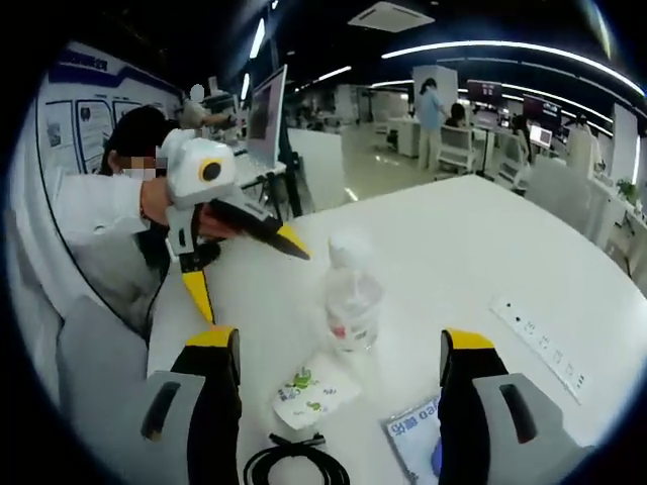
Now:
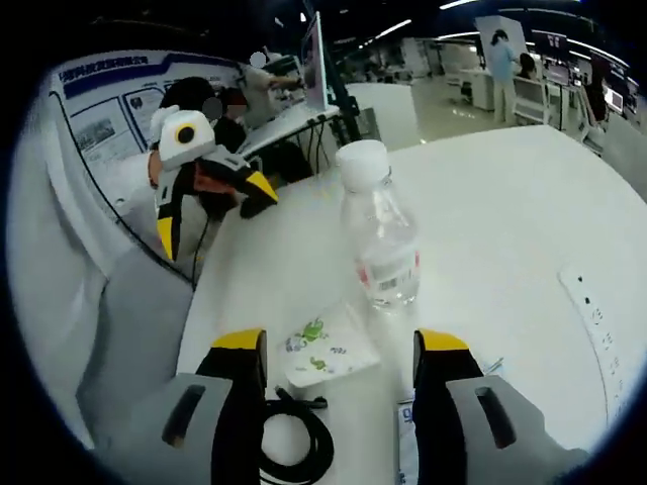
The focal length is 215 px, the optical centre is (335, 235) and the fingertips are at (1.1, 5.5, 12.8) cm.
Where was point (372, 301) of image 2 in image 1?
[337, 350]
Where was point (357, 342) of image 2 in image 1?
[344, 381]
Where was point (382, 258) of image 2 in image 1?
[358, 316]
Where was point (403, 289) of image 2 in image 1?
[369, 337]
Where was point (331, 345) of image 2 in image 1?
[322, 389]
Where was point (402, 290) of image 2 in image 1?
[368, 338]
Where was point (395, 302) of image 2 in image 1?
[359, 348]
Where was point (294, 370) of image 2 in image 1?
[292, 415]
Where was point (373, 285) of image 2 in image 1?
[350, 337]
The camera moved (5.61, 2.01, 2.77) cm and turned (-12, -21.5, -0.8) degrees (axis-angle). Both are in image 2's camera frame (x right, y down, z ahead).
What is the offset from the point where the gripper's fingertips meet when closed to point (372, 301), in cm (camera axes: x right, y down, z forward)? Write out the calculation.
In image 1: (337, 350)
Lens distortion: small
Corrected for the turn = (337, 350) rotated by (12, 21.5, 0.8) degrees = (417, 303)
Shift in x = 417 - 372 = 45 px
Pixels from centre = 417 - 335 = 82 px
Depth = (focal length × move right - pixels from centre × move ahead) / shift = (215 × 5.61 - 82 × 2.77) / 45 = (1206.15 - 227.14) / 45 = 979.01 / 45 = 21.8 cm
Right of the camera ≈ 3.9 cm
Down from the camera ≈ 7.0 cm
Offset = (right, down, depth) - fingertips = (3.9, 7.0, 21.8) - (1.1, 5.5, 12.8) = (2.8, 1.5, 9.0) cm
Between the fingers? no
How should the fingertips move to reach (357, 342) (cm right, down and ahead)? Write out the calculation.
In image 1: (344, 381)
Lens distortion: large, but it has little effect on this depth
Corrected for the turn = (344, 381) rotated by (12, 21.5, 0.8) degrees = (423, 332)
Shift in x = 423 - 357 = 66 px
Pixels from centre = 423 - 335 = 88 px
Depth = (focal length × move right - pixels from centre × move ahead) / shift = (215 × 5.61 - 88 × 2.77) / 66 = (1206.15 - 243.76) / 66 = 962.39 / 66 = 14.6 cm
Right of the camera ≈ 1.6 cm
Down from the camera ≈ 8.0 cm
Offset = (right, down, depth) - fingertips = (1.6, 8.0, 14.6) - (1.1, 5.5, 12.8) = (0.5, 2.5, 1.8) cm
Between the fingers? no
